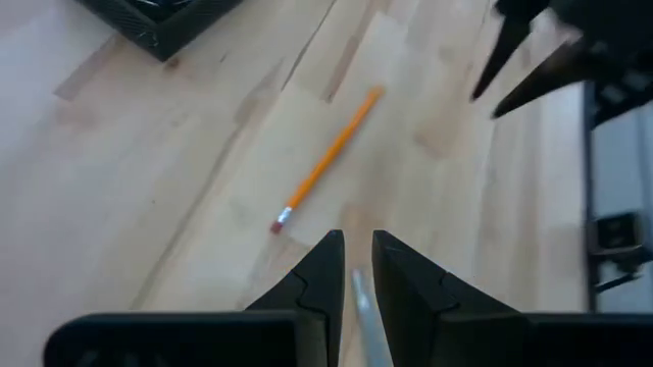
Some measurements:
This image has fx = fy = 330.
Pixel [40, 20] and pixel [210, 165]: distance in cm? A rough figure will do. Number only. 17
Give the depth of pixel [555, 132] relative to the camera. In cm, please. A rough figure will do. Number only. 47
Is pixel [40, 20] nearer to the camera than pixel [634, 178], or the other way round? pixel [40, 20]
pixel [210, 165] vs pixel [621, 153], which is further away pixel [621, 153]
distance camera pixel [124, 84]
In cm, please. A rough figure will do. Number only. 26
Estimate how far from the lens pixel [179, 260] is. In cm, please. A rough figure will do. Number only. 23
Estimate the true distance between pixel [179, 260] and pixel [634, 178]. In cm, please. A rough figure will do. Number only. 57
